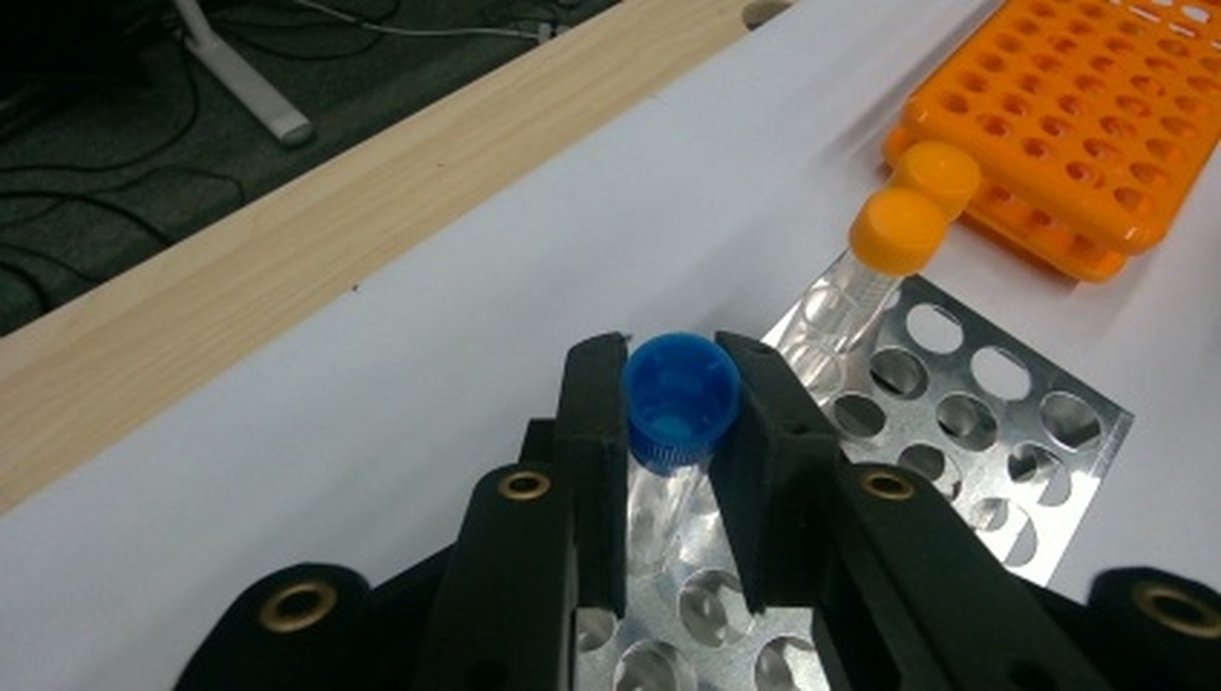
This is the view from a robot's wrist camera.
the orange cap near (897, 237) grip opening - 0.8 inches
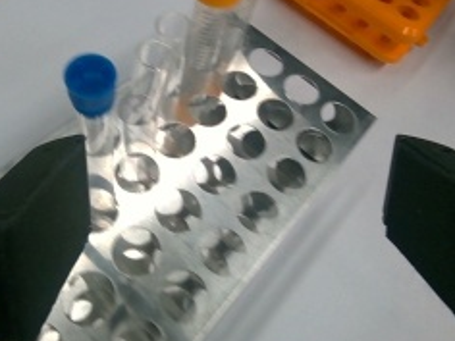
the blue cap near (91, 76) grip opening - 0.6 inches
